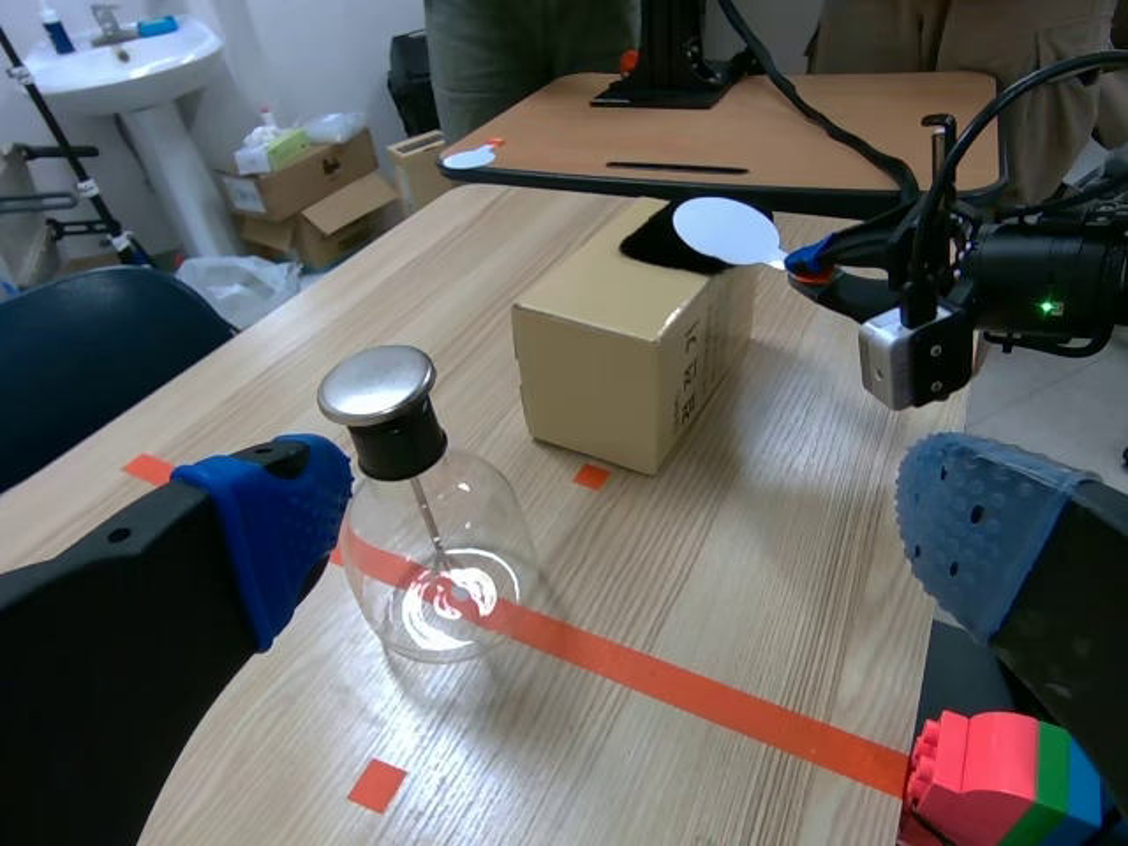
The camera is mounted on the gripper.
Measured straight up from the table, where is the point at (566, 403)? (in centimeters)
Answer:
4.2 cm.
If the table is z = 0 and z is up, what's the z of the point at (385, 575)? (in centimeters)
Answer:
6.8 cm.
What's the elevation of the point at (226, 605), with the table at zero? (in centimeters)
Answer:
24.5 cm.
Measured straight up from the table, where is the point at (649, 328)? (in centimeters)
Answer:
10.4 cm.
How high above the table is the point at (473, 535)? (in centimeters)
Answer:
7.1 cm.
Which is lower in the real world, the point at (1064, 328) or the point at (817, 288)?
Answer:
The point at (817, 288).
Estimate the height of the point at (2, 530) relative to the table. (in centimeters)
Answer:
0.0 cm.
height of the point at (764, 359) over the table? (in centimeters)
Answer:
0.0 cm.
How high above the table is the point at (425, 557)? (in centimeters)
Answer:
7.3 cm.
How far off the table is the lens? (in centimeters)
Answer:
31.5 cm.
